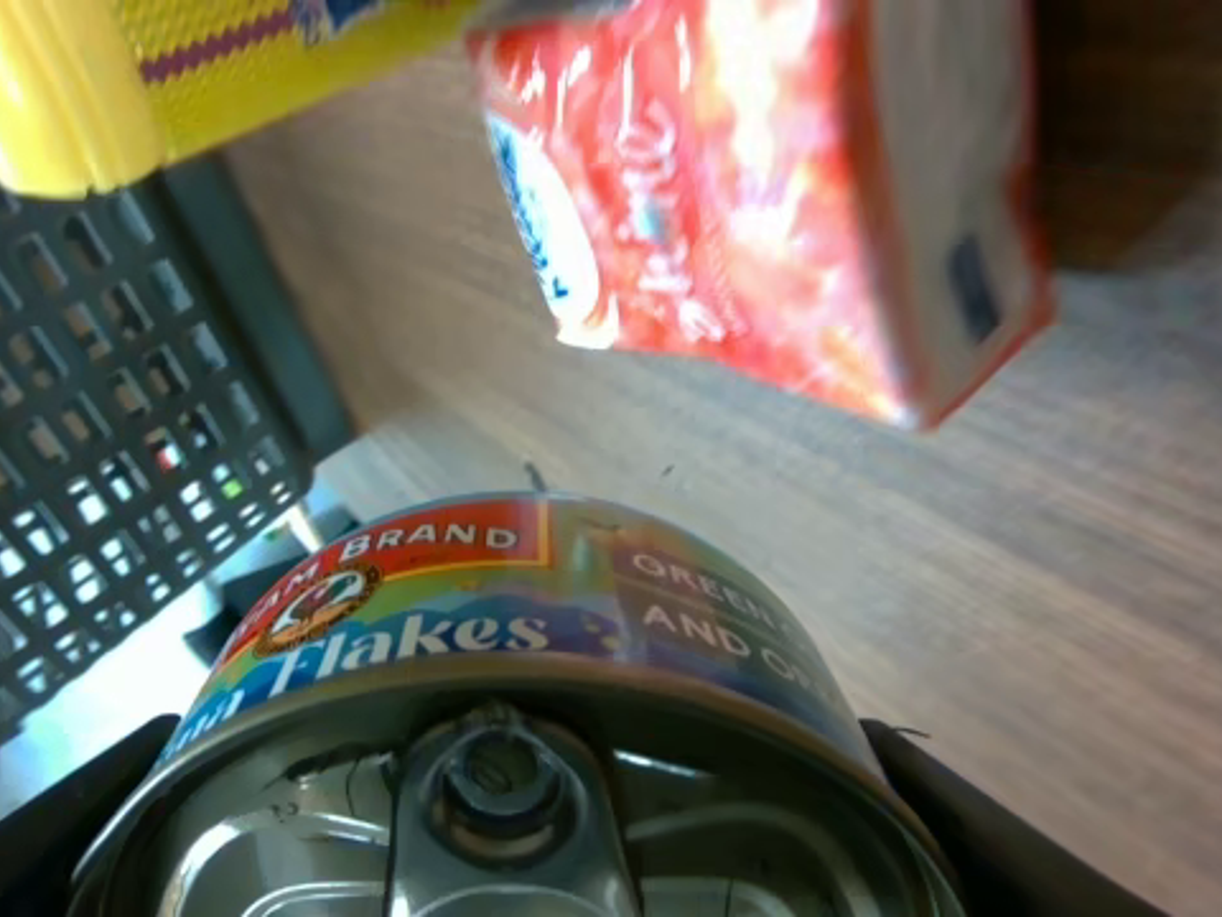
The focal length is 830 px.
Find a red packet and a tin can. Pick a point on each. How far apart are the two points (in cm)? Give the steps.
Red packet: at (762, 151), depth ≈ 8.0 cm
Tin can: at (518, 724), depth ≈ 6.3 cm
Offset across the image ≈ 5.5 cm
Depth offset = 8.0 − 6.3 = 1.7 cm
Distance = √(offset across the image² + depth offset²) = √(5.5² + 1.7²) = 5.8 cm
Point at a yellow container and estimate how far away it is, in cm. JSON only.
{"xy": [87, 90], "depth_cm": 10.1}
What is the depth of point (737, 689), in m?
0.07
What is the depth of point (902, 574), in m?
0.15
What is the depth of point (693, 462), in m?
0.19
